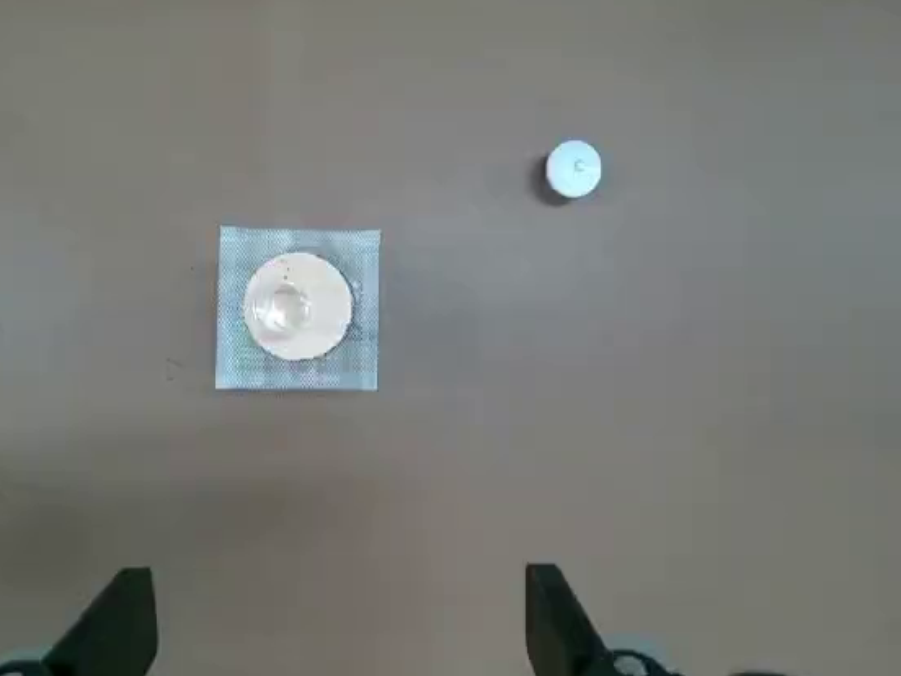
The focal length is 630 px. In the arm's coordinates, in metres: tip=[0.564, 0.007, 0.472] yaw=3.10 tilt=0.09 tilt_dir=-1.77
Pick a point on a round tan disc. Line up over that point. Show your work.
Round tan disc: at (299, 307)
Going straight down, the gripper lands at: (367, 392)
Offset right in the image ~ -0.050 m
Offset up in the image ~ 0.078 m
Image right, in the arm's axes = (cos(yaw), sin(yaw)) = (cos(3.10), sin(3.10)) = (-0.999, 0.042)
Image up, in the arm's axes = (-sin(yaw), cos(yaw)) = (-0.042, -0.999)
Move = offset right * image right + offset up * image up = -0.050 * (-0.999, 0.042) + 0.078 * (-0.042, -0.999) = (0.047, -0.080) m
Target = tip + move = (0.564, 0.007) + (0.047, -0.080) = (0.611, -0.073) m
Distance to move = sqrt(0.047**2 + (-0.080)**2) = 0.093 m
Lined up already (within 0.02 m)? 0.093 >= 0.02, so no
